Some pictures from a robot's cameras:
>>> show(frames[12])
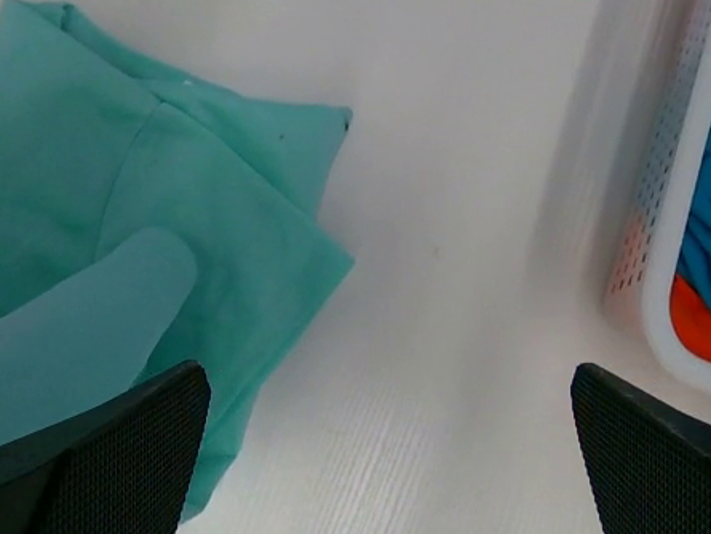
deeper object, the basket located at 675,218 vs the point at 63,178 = point at 63,178
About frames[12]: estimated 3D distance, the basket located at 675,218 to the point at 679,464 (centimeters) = 23
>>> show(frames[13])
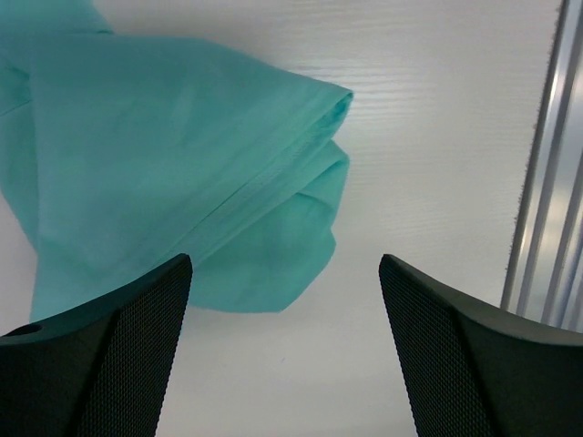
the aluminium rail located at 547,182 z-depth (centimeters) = 31
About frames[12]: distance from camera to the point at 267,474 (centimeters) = 34
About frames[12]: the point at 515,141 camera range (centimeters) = 39
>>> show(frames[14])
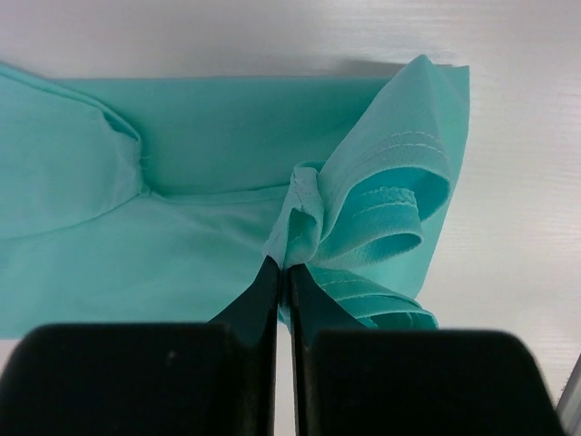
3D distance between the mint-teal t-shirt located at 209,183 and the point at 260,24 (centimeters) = 10
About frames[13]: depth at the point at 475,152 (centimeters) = 29
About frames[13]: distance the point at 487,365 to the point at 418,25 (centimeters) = 25
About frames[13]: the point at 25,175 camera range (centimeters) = 25
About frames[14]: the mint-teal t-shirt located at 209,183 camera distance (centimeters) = 24
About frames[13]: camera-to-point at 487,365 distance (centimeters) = 7
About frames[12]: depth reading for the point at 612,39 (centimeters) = 41
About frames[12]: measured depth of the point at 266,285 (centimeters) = 36
